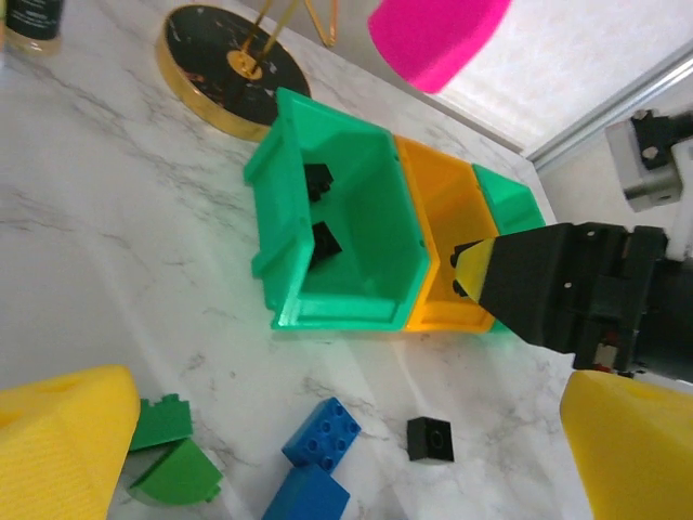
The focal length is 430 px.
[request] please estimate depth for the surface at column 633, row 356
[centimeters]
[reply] 18.2 cm
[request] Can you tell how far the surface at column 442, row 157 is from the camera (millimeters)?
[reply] 440 mm
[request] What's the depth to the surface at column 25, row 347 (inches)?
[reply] 8.9 in
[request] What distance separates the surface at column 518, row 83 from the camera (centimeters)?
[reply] 69.5 cm
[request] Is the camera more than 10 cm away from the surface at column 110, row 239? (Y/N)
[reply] Y
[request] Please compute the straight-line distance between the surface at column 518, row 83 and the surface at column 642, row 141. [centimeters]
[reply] 56.8 cm
